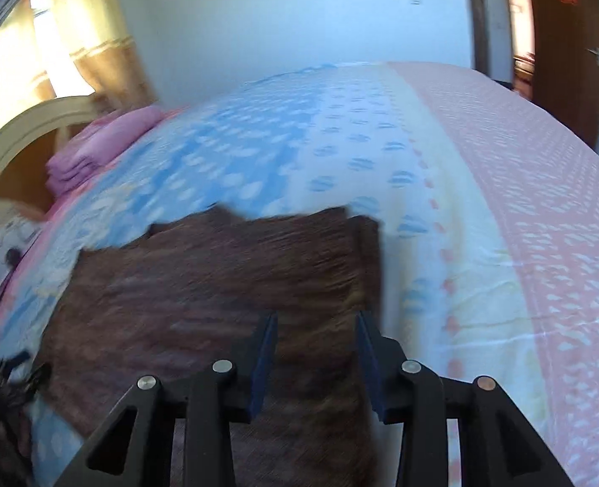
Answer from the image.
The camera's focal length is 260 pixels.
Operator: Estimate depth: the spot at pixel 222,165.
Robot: 39.7 cm
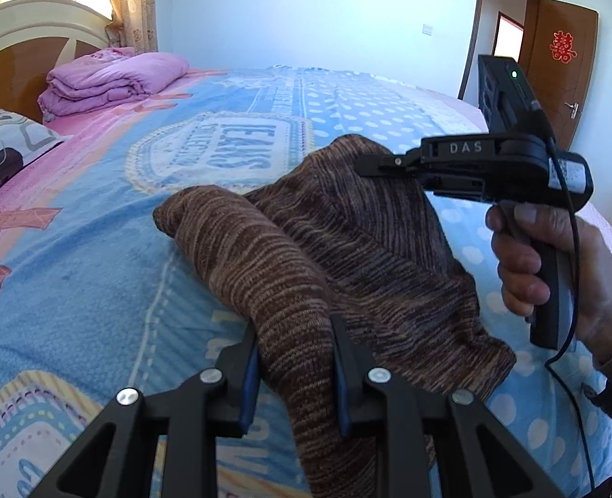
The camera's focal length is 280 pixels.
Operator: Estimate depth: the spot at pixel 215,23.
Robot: 155.3 cm
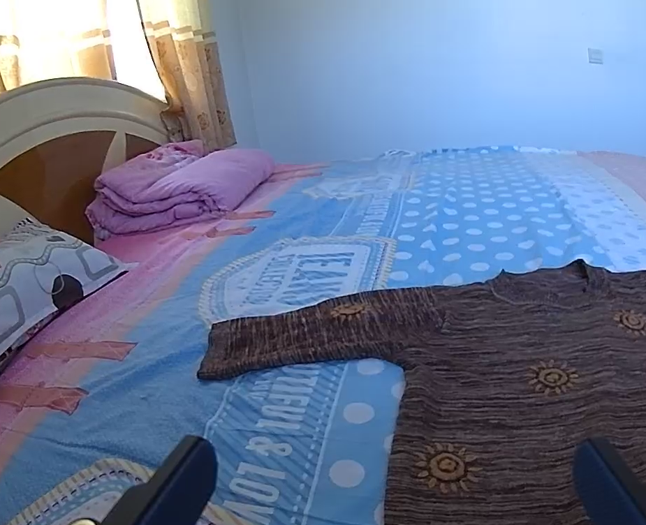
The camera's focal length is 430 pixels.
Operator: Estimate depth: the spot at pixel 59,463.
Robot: 36.6 cm
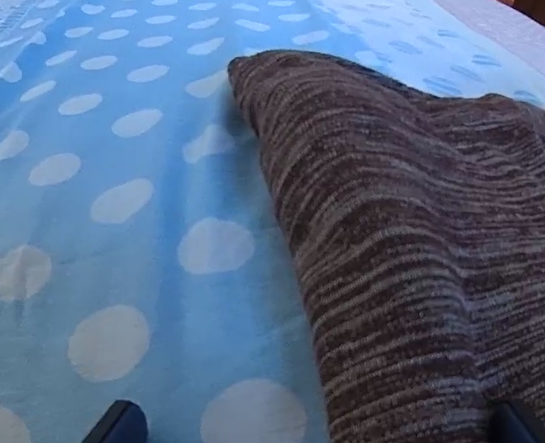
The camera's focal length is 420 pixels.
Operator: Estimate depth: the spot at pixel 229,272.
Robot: 15.3 cm
